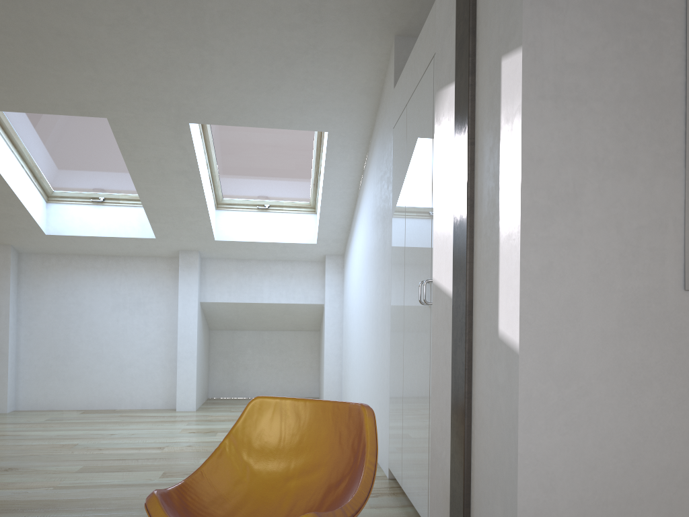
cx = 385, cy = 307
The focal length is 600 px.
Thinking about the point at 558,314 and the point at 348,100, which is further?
the point at 348,100

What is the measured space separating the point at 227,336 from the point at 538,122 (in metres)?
6.59

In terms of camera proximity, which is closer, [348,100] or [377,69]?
[377,69]

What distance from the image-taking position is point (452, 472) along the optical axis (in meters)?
1.73

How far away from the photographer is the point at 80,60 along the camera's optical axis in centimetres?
393

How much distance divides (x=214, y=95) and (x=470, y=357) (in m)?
3.45

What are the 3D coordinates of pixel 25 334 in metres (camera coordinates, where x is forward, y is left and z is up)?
(6.29, 3.79, -0.28)

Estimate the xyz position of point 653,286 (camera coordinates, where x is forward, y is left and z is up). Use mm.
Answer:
(1350, -605, 49)

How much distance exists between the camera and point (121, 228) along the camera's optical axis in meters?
6.08

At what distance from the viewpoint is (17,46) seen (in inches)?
149

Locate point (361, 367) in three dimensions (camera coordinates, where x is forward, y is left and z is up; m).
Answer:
(5.13, 0.21, -0.51)

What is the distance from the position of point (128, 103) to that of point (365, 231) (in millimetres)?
2022

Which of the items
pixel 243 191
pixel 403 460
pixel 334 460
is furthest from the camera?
pixel 243 191

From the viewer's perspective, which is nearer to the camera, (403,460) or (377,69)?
(403,460)

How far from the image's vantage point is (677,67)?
137 cm

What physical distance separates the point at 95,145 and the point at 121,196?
805 millimetres

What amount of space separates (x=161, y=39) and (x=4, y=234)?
3325mm

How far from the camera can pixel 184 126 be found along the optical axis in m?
4.57

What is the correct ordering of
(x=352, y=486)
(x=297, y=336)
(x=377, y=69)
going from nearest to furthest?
(x=352, y=486) < (x=377, y=69) < (x=297, y=336)

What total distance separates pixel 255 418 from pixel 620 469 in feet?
4.56

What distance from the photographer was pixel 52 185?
5851 millimetres

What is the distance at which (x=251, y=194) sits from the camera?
6.16 m

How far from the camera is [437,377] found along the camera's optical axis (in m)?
2.01
